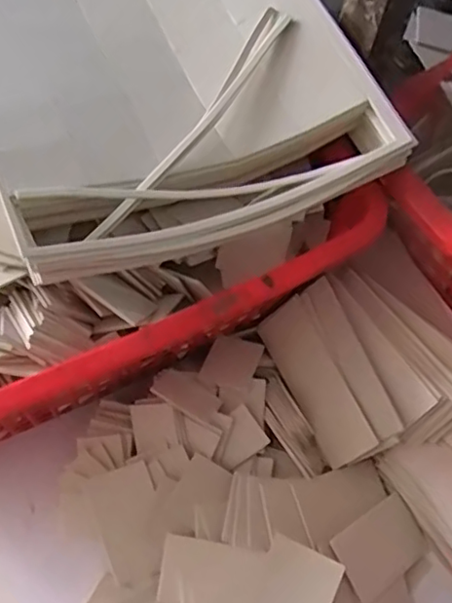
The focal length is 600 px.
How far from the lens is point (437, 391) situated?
464 millimetres

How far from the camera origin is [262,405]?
500mm

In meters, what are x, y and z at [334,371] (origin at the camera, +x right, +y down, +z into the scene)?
(0.090, 0.059, 0.506)

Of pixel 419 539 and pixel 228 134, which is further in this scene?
pixel 419 539

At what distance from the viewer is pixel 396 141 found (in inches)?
16.97

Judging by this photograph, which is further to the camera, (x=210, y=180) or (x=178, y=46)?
(x=178, y=46)

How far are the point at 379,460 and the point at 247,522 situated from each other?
130 mm

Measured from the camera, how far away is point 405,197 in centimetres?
46.1

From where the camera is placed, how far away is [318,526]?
46.0 cm

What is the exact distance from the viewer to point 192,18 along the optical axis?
490 millimetres

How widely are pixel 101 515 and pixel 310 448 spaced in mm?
182

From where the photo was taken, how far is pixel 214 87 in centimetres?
45.4

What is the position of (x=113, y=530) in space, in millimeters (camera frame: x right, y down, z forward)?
(-90, 183, 468)

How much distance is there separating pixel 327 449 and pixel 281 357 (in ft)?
0.286

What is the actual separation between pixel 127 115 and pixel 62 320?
0.500ft

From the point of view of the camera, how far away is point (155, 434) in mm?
483

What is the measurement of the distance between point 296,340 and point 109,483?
19.6 cm

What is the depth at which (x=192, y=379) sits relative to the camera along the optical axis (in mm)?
505

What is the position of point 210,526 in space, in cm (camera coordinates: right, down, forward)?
(-1.2, 17.6, 46.2)

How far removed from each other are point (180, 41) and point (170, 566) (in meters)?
0.411
